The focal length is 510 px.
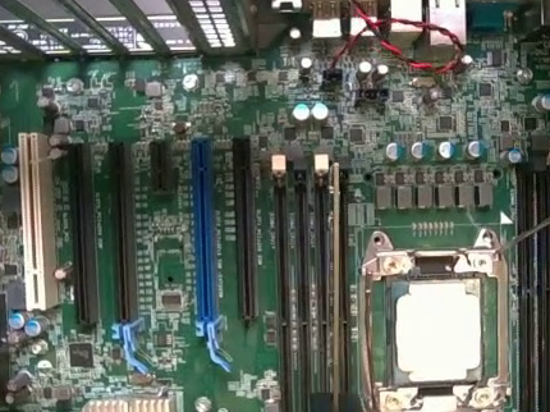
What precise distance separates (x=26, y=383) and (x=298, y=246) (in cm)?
15.6

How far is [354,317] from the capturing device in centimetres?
25.7

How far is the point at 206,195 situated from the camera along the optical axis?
9.87 inches

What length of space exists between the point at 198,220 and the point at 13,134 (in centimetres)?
10.5

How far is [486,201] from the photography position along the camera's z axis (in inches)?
9.81

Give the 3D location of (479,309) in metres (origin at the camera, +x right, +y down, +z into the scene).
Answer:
(0.103, 0.052, 0.248)

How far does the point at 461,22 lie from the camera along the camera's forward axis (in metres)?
0.227

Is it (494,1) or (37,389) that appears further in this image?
(37,389)

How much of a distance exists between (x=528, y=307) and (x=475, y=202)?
0.061 metres

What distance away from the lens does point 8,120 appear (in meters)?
0.262

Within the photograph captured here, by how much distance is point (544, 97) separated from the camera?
9.72 inches

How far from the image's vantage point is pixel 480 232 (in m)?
0.256

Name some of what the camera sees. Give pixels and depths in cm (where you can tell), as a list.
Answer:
- ram (335,291)
- socket (436,335): 24.9 cm

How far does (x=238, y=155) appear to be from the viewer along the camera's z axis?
0.251 meters

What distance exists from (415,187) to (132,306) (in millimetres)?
156

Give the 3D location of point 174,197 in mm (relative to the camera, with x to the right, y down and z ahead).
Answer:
(-51, -4, 261)
